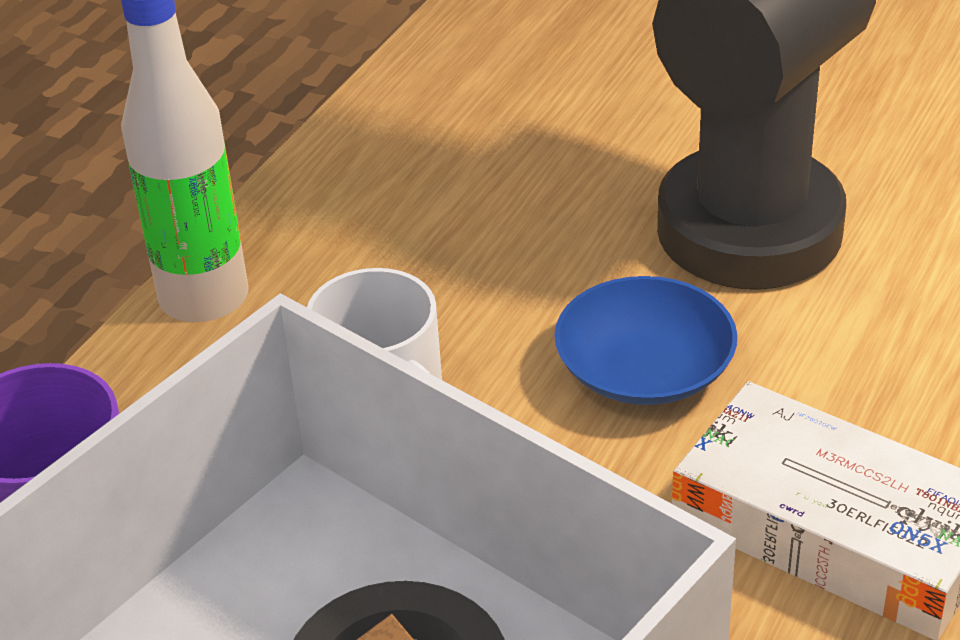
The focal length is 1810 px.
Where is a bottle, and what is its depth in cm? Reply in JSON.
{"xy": [180, 172], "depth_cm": 109.2}
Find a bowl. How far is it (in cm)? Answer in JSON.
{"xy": [645, 339], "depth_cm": 113.3}
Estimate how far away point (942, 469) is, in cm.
98.8
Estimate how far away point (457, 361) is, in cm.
113.1
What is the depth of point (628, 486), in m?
0.88
